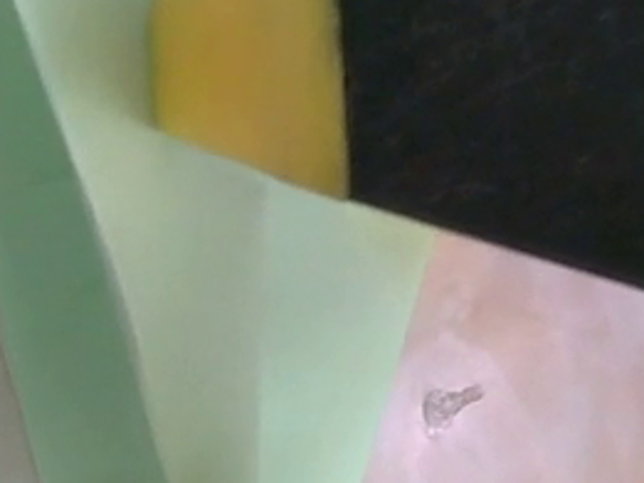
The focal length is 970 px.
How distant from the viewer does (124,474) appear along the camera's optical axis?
4.74 inches

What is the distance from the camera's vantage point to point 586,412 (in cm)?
18.0

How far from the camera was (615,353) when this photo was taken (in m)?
0.19

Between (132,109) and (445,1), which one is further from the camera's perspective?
(132,109)

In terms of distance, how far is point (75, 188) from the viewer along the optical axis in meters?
0.12

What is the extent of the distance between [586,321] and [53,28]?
0.371 ft

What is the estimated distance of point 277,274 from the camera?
14.0 cm

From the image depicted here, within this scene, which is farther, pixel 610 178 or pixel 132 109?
pixel 132 109

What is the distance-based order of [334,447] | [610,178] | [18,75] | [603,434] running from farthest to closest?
[603,434], [334,447], [18,75], [610,178]

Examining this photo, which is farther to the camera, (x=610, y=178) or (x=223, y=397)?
(x=223, y=397)

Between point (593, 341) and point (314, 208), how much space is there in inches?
2.78

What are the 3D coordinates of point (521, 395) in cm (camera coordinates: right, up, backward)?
(3.5, -2.7, -17.0)

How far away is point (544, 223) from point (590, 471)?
0.13m

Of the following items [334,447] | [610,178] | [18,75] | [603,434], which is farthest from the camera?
[603,434]

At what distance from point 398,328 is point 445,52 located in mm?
97

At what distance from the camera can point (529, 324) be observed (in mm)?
173

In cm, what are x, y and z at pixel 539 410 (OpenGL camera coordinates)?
(3.9, -3.0, -17.2)

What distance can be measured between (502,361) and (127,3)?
8.6 centimetres

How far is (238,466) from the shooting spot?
13.1cm

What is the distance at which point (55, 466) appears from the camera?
11.5cm

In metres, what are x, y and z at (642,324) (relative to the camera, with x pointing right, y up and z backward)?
(0.066, -0.017, -0.197)

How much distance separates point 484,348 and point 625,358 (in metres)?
0.04

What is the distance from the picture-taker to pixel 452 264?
163mm
